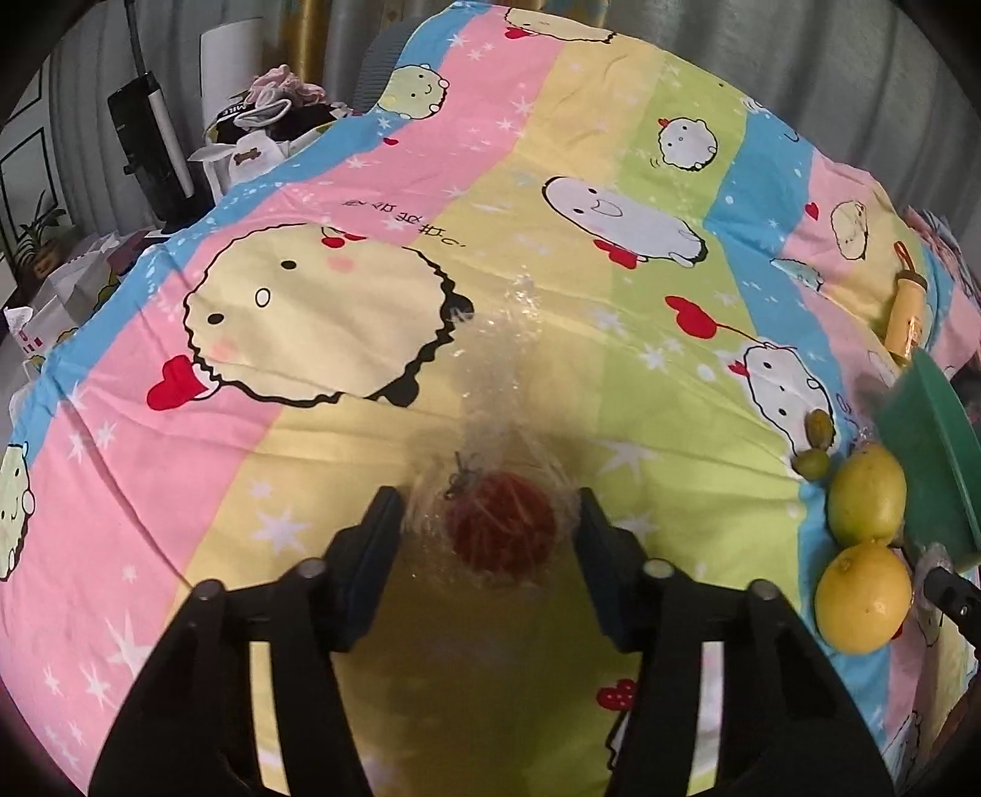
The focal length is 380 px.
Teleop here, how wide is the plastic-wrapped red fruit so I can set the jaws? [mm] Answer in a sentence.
That'd be about 33 millimetres.

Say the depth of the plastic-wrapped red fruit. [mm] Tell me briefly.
Roughly 104 millimetres.

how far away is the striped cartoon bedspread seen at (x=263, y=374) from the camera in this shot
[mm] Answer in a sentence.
Its depth is about 137 millimetres.

